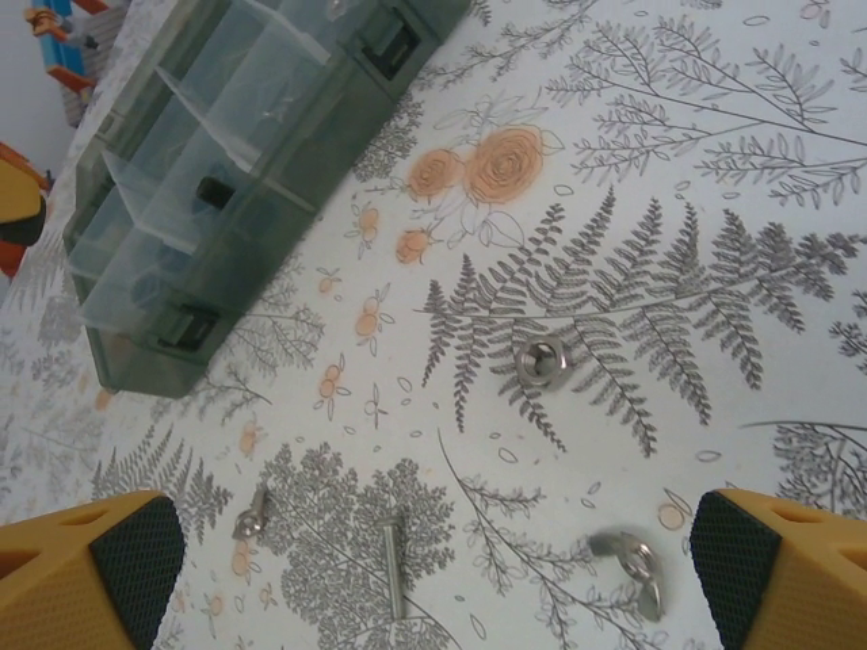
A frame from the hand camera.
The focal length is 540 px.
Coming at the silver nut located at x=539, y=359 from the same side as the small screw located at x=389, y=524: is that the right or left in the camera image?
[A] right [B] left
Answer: B
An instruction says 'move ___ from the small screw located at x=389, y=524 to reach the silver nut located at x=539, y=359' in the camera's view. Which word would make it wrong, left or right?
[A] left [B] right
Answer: A
